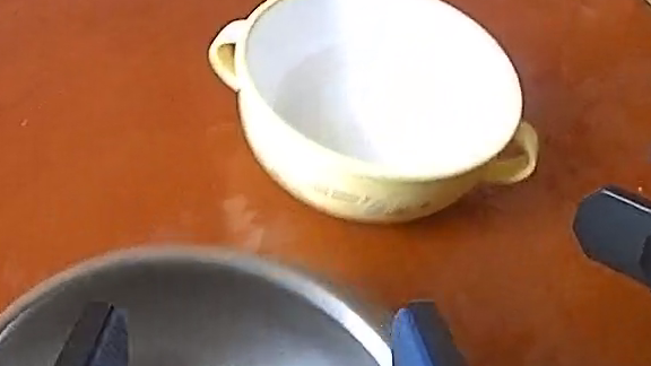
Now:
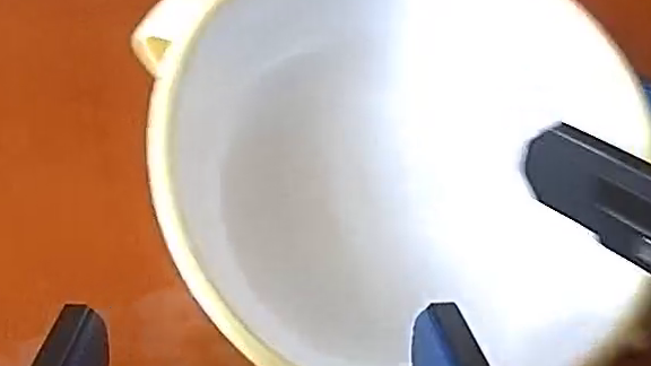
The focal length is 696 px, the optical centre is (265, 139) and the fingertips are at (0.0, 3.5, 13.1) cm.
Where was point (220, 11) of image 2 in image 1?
[254, 32]
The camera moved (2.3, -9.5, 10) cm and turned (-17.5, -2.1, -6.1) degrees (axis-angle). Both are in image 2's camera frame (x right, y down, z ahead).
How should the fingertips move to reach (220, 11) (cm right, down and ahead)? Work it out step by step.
Same point in image 1: (254, 32)
Lens distortion: small
Corrected for the turn = (254, 32) rotated by (17.5, 2.1, 6.1) degrees = (305, -203)
Parallax in y = -203 - 11 = -214 px
Pixels from centre = -203 - 139 = -342 px
Depth = (focal length * move down - pixels from centre * move ahead) / parallax = (696 * (-9.5) - (-342) * 10) / (-214) = (-6612 - (-3420)) / (-214) = -3192 / (-214) = 14.9 cm
Right of the camera = (x - centre x) * depth / focal length = (220 - 265) * 14.9 / 696 = -1.0 cm
Down from the camera = (y - centre y) * depth / focal length = (11 - 139) * 14.9 / 696 = -2.7 cm
Offset = (right, down, depth) - fingertips = (-1.0, -2.7, 14.9) - (0.0, 3.5, 13.1) = (-1.0, -6.2, 1.8) cm
Between the fingers? no
